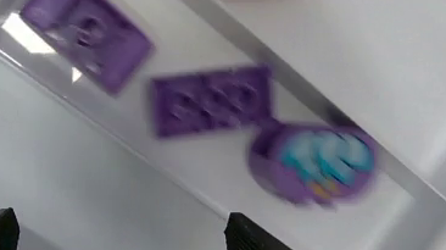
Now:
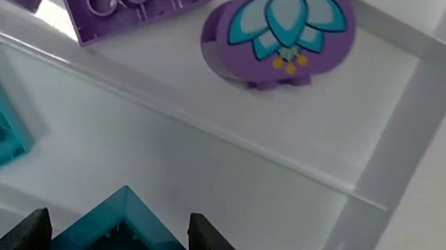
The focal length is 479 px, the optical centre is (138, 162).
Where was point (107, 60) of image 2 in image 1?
[167, 151]
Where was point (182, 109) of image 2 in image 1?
[219, 204]
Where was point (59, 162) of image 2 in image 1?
[103, 232]
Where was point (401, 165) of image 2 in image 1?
out of view
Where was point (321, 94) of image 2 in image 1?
[332, 212]
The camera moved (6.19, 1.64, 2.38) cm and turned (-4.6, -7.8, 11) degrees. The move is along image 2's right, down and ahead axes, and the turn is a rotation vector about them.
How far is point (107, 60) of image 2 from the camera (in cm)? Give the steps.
Same point in image 1: (167, 151)
Lens distortion: small
Corrected for the turn = (167, 151) rotated by (4.6, 7.8, -11) degrees = (227, 100)
Disparity in x = 227 - 107 = 120 px
Pixels from centre = 227 - 138 = 89 px
Depth = (focal length * move right - pixels from centre * move ahead) / disparity = (479 * 6.19 - 89 * 2.38) / 120 = (2965.01 - 211.82) / 120 = 2753.19 / 120 = 22.9 cm
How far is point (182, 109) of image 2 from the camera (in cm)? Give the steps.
Same point in image 1: (219, 204)
Lens distortion: small
Corrected for the turn = (219, 204) rotated by (4.6, 7.8, -11) degrees = (291, 143)
Disparity in x = 291 - 182 = 109 px
Pixels from centre = 291 - 138 = 153 px
Depth = (focal length * move right - pixels from centre * move ahead) / disparity = (479 * 6.19 - 153 * 2.38) / 109 = (2965.01 - 364.14) / 109 = 2600.87 / 109 = 23.9 cm
